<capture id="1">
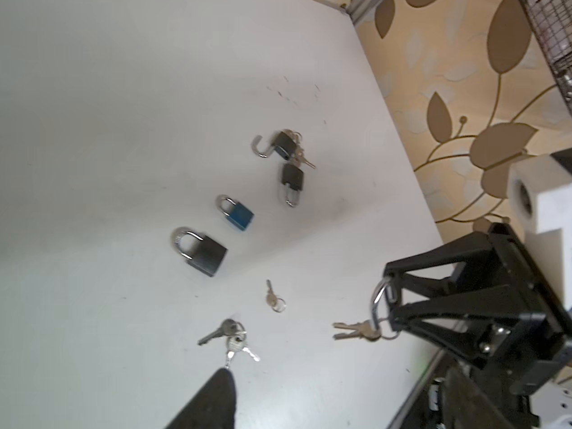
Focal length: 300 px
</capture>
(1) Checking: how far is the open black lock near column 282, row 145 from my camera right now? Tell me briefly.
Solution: Roughly 44.0 centimeters.
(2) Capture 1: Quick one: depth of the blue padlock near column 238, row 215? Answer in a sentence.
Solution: Its depth is about 37.0 centimeters.
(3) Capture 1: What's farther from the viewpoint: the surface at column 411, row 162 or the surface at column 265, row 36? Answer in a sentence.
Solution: The surface at column 411, row 162 is more distant.
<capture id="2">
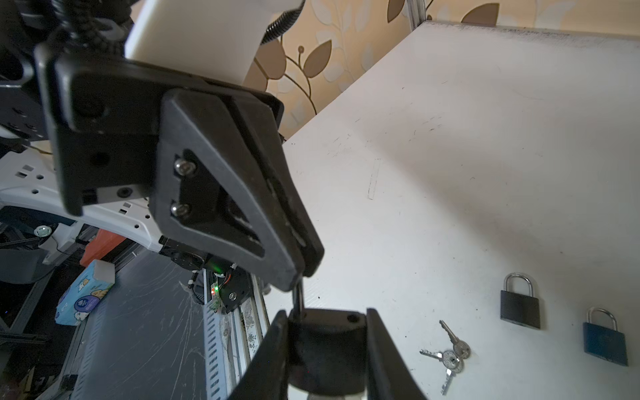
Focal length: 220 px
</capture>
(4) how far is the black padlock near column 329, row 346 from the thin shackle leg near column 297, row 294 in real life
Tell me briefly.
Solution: About 2.1 centimeters, straight-line.
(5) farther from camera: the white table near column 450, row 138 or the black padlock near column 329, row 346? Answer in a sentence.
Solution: The white table is farther.
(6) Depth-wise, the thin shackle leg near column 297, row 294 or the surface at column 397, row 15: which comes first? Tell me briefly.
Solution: The thin shackle leg near column 297, row 294, it seems.
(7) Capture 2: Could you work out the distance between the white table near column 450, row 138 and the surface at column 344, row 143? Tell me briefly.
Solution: 21.9 centimeters
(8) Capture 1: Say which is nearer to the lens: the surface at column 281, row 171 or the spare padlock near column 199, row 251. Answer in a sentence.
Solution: The nearer one is the spare padlock near column 199, row 251.
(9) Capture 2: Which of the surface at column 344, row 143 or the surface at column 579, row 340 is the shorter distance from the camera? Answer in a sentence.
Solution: The surface at column 579, row 340 is in front.
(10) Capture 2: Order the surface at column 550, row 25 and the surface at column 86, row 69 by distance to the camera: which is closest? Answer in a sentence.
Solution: That's the surface at column 86, row 69.
